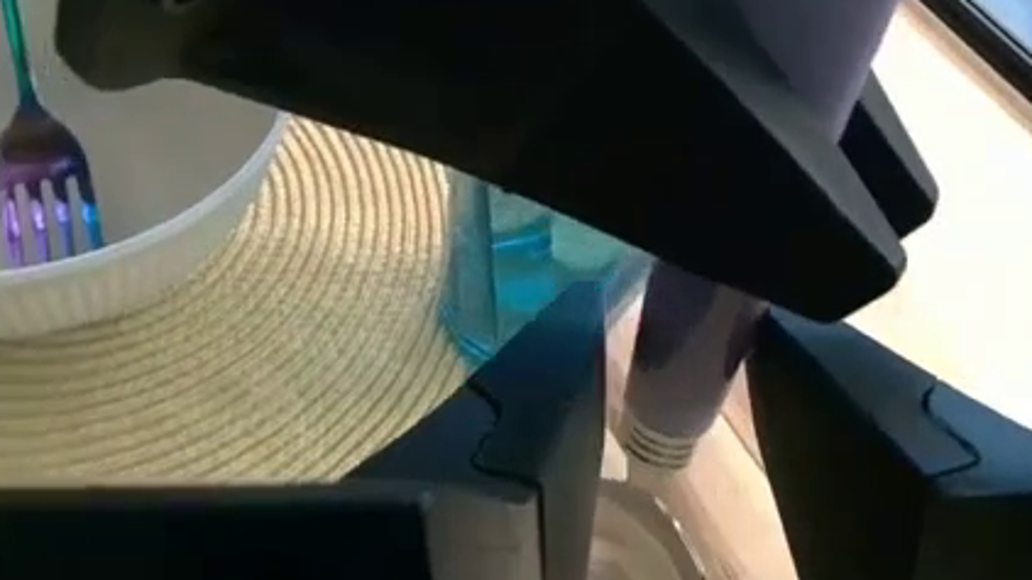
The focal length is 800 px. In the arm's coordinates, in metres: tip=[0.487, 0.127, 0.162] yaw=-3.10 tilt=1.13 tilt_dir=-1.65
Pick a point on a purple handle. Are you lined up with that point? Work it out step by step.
Purple handle: at (681, 358)
Going straight down, the gripper lands at: (685, 310)
Error right in the picture ~ -0.004 m
Error up in the picture ~ -0.012 m
Picture right, in the arm's axes = (cos(yaw), sin(yaw)) = (cos(-3.10), sin(-3.10)) = (-0.999, -0.042)
Picture up, in the arm's axes = (-sin(yaw), cos(yaw)) = (0.042, -0.999)
Move = error right * picture right + error up * picture up = -0.004 * (-0.999, -0.042) + (-0.012) * (0.042, -0.999) = (0.003, 0.012) m
Goal = tip + move = (0.487, 0.127) + (0.003, 0.012) = (0.490, 0.139) m
Distance to move = sqrt(0.003**2 + 0.012**2) = 0.012 m
Lined up (within 0.02 m)? 0.012 < 0.02, so yes
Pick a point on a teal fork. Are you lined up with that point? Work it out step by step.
Teal fork: at (28, 101)
Going straight down, the gripper lands at: (685, 310)
Error right in the picture ~ -0.171 m
Error up in the picture ~ 0.125 m
Picture right, in the arm's axes = (cos(yaw), sin(yaw)) = (cos(-3.10), sin(-3.10)) = (-0.999, -0.042)
Picture up, in the arm's axes = (-sin(yaw), cos(yaw)) = (0.042, -0.999)
Move = error right * picture right + error up * picture up = -0.171 * (-0.999, -0.042) + 0.125 * (0.042, -0.999) = (0.176, -0.118) m
Goal = tip + move = (0.487, 0.127) + (0.176, -0.118) = (0.663, 0.009) m
Distance to move = sqrt(0.176**2 + (-0.118)**2) = 0.212 m
Lined up (within 0.02 m)? 0.212 >= 0.02, so no
